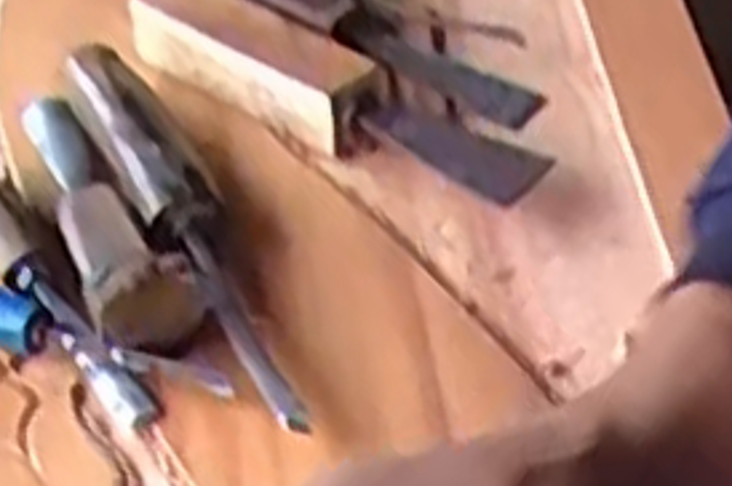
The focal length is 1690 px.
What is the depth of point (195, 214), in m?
0.668
